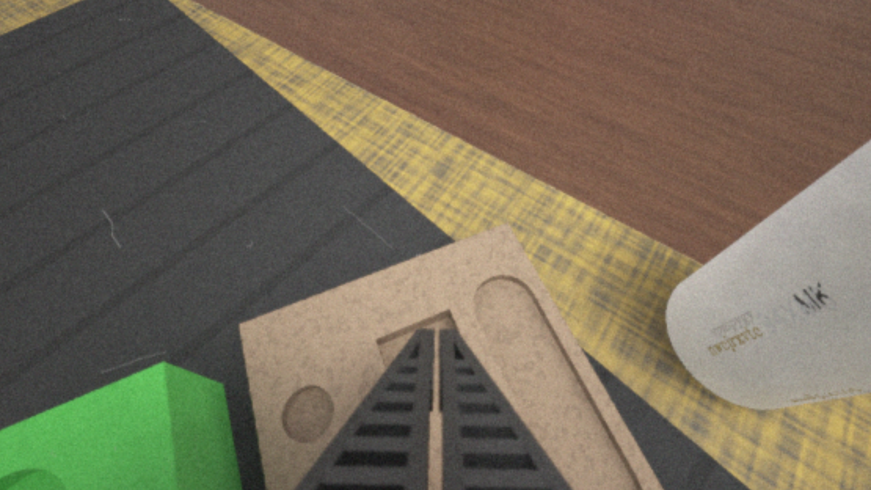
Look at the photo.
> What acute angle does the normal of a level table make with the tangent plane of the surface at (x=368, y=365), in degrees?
90 degrees
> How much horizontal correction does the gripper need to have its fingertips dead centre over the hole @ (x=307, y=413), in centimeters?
5cm
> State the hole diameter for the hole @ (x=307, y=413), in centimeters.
2cm
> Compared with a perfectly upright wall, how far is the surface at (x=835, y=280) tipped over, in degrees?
0 degrees
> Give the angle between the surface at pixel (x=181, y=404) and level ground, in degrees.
90 degrees
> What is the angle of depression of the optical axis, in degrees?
64 degrees
